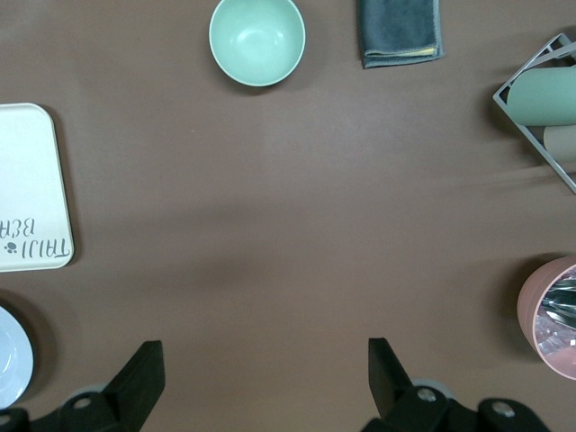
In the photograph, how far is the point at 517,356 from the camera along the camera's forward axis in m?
0.620

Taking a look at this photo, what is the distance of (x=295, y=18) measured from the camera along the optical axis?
507 millimetres

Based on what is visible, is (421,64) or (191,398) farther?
(191,398)

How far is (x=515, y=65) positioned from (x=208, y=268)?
1.950 feet

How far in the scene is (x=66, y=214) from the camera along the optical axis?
56.7 centimetres

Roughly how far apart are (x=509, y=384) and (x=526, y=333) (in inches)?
5.90

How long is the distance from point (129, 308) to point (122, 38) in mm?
440

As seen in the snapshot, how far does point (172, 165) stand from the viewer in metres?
0.563

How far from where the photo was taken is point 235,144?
560 mm

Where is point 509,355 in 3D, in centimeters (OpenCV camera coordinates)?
(39.4, 24.9, 61.9)

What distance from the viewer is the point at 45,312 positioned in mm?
600

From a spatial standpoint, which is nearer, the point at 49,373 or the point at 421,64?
the point at 421,64

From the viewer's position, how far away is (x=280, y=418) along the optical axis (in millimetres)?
634

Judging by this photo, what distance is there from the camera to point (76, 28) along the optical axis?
53.1 centimetres

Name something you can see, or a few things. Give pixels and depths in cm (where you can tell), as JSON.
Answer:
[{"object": "tray", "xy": [31, 181], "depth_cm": 56.1}, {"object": "plate", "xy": [12, 355]}]

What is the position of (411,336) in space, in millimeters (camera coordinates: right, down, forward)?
(214, 209, 612)

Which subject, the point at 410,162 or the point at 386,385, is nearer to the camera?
the point at 386,385

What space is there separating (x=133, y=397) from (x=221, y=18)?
20.56 inches
